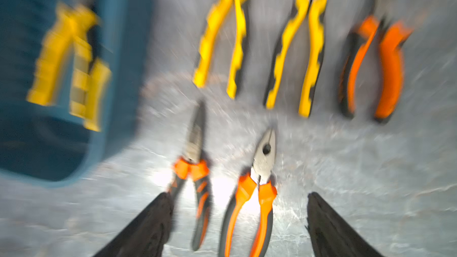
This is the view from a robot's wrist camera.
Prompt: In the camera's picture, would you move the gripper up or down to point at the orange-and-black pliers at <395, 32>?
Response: up

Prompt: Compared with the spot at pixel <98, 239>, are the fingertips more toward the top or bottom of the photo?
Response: top

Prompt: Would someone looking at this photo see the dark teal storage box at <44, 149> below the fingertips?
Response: no

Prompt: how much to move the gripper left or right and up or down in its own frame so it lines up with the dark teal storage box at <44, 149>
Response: left 23.4 centimeters; down 4.8 centimeters

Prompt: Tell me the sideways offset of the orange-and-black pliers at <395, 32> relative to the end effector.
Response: right 16.0 centimeters

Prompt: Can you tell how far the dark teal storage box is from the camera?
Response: 20.7 centimeters

